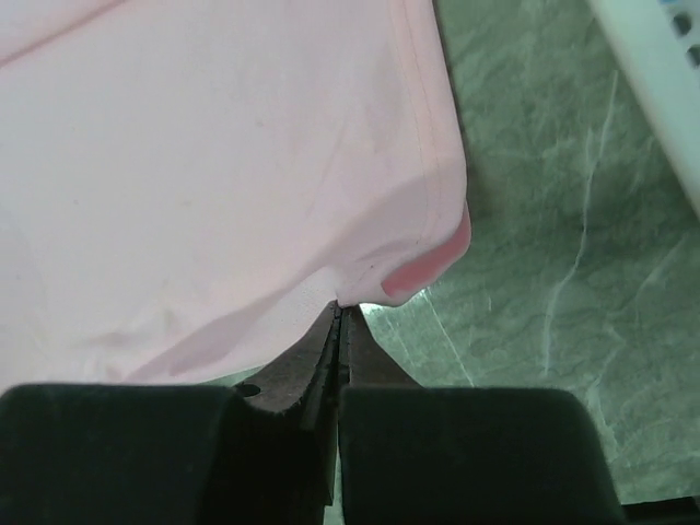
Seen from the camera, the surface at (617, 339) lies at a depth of 18.7 cm.
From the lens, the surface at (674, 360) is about 18.3 cm away.
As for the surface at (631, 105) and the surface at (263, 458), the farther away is the surface at (631, 105).
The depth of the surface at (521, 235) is 18.6 cm.
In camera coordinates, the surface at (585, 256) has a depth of 18.1 cm.
